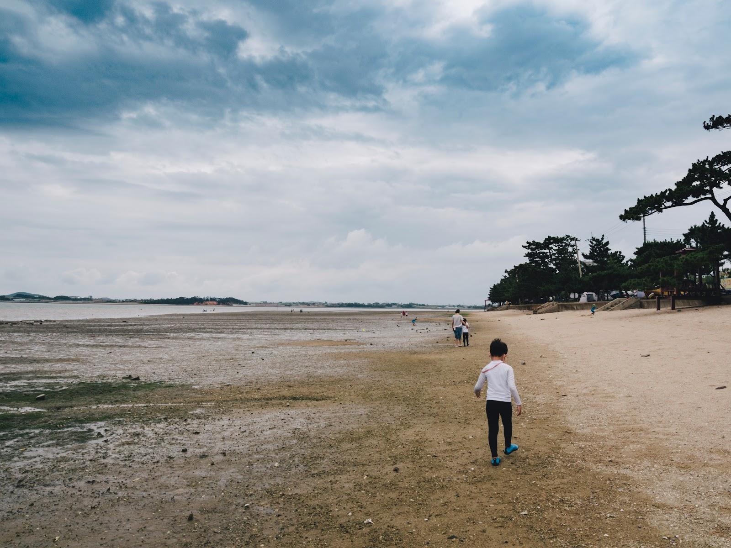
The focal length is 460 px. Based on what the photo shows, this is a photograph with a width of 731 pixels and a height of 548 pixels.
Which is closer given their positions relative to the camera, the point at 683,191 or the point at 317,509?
the point at 317,509

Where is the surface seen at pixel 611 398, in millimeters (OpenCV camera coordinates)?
(5987, 3035, 11211)

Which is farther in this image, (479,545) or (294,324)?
(294,324)

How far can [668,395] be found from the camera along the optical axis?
10625 mm

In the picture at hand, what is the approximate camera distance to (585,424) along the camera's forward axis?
9.45 metres

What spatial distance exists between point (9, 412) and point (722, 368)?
1844cm

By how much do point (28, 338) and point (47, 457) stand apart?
32823mm

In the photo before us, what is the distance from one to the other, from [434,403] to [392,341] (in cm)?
2177

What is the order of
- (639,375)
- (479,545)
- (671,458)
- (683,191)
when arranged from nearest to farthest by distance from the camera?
(479,545)
(671,458)
(639,375)
(683,191)

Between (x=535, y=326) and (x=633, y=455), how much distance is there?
121 feet

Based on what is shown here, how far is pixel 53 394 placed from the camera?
551 inches

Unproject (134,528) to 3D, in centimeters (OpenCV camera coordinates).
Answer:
(-284, 313, 565)

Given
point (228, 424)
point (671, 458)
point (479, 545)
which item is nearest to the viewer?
point (479, 545)

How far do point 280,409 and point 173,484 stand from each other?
501cm

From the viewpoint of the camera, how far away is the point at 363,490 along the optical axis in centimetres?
662

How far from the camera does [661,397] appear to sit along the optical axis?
10.6m

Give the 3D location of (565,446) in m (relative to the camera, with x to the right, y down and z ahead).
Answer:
(3.57, 3.07, 8.19)

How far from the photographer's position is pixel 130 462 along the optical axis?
8.02 metres

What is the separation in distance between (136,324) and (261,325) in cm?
1523

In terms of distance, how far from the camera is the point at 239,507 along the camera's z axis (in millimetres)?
6145

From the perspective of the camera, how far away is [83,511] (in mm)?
6102

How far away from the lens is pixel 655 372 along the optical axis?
42.9 ft

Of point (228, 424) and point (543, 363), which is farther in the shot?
point (543, 363)
